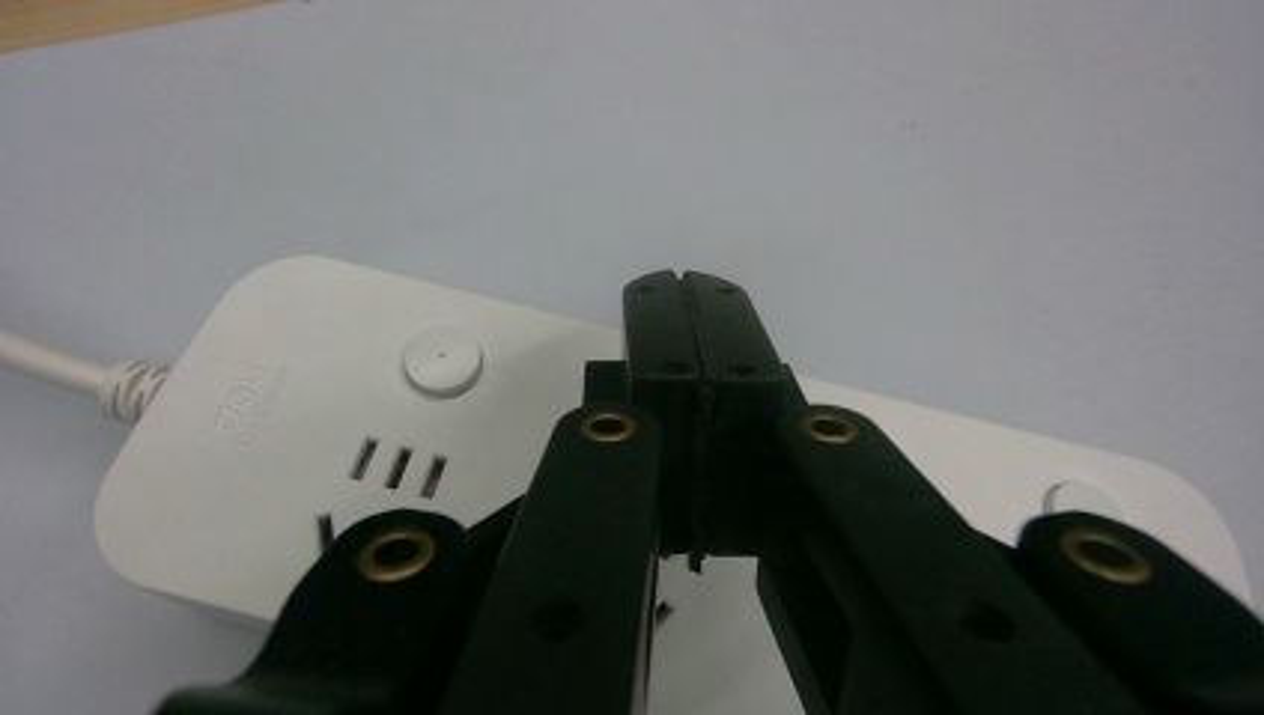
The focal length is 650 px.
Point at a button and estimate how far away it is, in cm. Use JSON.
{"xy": [445, 350], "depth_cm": 12.4}
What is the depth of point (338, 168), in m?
0.192
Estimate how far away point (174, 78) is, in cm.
20.2
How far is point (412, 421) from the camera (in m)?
0.118
